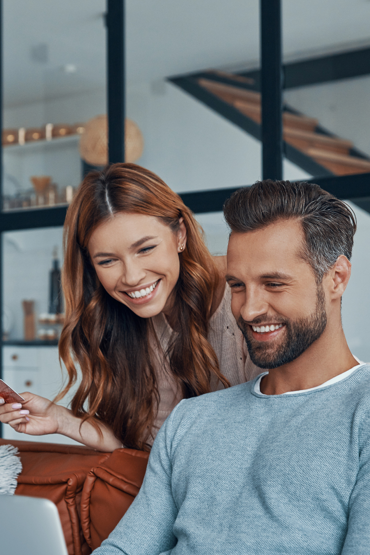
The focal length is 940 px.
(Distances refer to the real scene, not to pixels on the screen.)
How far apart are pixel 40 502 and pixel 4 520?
0.22 feet

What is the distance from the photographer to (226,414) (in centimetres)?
150

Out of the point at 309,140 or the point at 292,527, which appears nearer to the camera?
the point at 292,527

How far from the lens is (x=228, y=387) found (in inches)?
68.8

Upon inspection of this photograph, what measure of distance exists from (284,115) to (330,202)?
1682 millimetres

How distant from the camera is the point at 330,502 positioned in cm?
128

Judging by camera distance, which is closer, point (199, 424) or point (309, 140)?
point (199, 424)

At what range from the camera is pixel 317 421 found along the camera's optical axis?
1.36 m

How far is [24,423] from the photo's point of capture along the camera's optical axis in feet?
6.18

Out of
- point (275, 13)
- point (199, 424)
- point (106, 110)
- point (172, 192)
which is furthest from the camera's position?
point (106, 110)

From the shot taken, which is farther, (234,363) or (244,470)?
(234,363)

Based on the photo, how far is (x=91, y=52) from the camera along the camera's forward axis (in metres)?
3.67

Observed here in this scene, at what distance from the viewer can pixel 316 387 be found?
1.43 metres

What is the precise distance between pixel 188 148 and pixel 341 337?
2049mm

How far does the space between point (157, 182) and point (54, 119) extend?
1.94 metres

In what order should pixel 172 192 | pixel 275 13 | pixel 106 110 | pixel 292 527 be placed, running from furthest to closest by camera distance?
pixel 106 110 → pixel 275 13 → pixel 172 192 → pixel 292 527

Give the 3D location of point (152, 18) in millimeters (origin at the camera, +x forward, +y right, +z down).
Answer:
(3402, -117, -930)

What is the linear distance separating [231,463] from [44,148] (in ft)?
8.68

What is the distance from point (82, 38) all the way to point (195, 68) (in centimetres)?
58

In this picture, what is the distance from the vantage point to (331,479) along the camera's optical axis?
1290mm

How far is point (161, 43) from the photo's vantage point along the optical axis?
342cm

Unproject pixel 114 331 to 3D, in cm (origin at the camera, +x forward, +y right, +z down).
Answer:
(200, -15, 12)

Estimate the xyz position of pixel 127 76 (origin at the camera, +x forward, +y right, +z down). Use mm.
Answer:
(3514, -214, -747)
